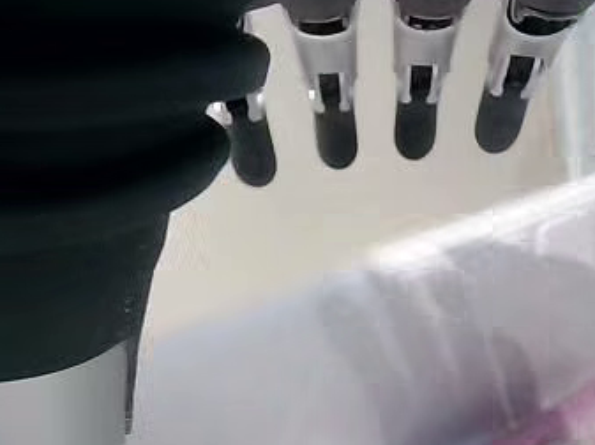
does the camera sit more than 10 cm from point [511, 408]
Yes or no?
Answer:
yes
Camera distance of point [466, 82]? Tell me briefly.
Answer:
In camera coordinates, point [466, 82] has a depth of 49.9 cm.
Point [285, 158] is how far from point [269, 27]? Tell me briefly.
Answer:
A string stretched from point [269, 27] to point [285, 158] would measure 10.9 cm.
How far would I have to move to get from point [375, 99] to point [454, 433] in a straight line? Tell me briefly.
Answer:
The distance separating point [375, 99] and point [454, 433] is roughly 31.6 cm.
